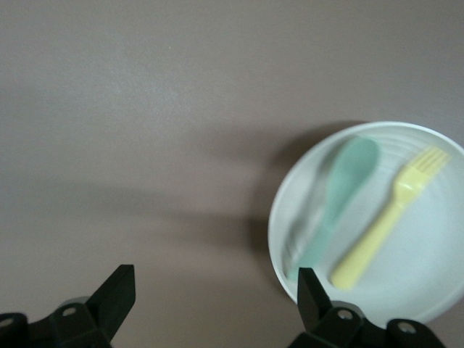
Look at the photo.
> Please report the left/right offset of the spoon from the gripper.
4.8 inches right
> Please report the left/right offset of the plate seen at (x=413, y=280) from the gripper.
7.7 inches right
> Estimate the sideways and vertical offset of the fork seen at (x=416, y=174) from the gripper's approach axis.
7.2 inches right; 2.2 inches up
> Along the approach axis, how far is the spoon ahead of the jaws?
about 3.9 inches
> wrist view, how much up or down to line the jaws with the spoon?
2.7 inches up
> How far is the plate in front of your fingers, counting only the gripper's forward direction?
about 4.7 inches
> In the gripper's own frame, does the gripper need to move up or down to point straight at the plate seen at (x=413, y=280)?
down
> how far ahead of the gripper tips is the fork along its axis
about 4.1 inches
